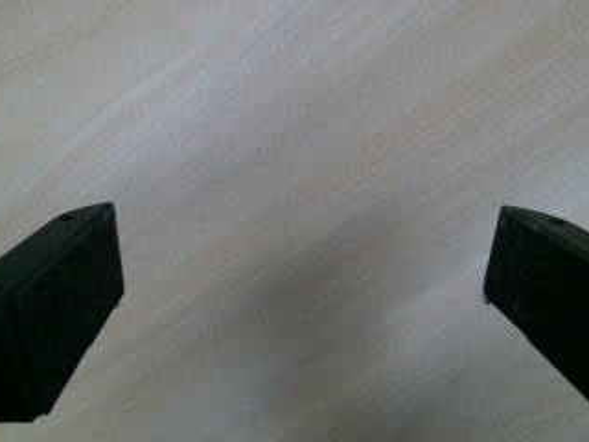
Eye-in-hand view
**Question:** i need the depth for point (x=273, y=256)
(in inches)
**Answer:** approximately 5.5 in

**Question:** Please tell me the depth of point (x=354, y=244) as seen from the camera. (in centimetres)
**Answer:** approximately 13.9 cm

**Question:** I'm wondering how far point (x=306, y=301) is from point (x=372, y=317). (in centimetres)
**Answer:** approximately 2.3 cm

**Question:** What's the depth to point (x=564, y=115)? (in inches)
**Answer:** approximately 5.4 in

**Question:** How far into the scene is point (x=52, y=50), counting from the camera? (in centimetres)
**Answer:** approximately 14.7 cm

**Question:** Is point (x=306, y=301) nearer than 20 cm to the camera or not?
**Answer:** yes

